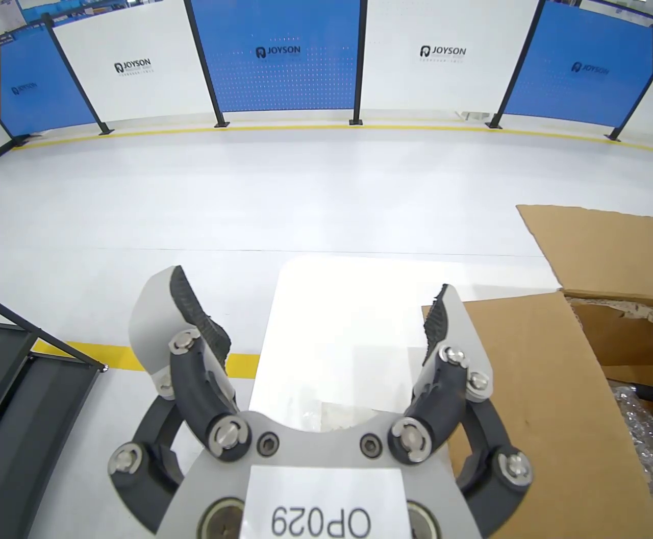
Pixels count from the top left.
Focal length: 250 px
Input: Now determine: point column 418, row 294 or point column 520, row 74, which is farther from the camera? Format: JSON
Output: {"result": "point column 520, row 74"}
Input: Now determine: point column 407, row 57 or point column 290, row 353, which is farther from the camera? Format: JSON
Output: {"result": "point column 407, row 57"}
Input: Estimate the distance between the camera and point column 372, row 132. In metres, please. Format: JSON
Output: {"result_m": 2.37}
Input: What's the depth of point column 437, row 53 in this frame, in metres? Format: JSON
Output: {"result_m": 2.02}
